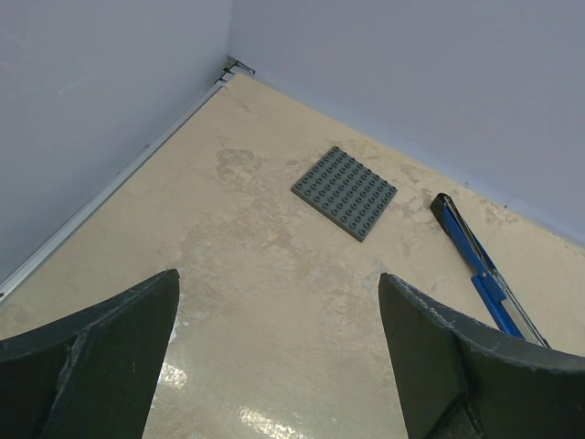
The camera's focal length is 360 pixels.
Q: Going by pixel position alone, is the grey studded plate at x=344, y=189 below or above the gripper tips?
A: above
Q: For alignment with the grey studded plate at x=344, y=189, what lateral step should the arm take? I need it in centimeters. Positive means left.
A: -8.0
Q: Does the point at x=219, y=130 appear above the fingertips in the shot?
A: yes
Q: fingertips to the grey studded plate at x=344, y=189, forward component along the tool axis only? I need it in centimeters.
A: 31.6
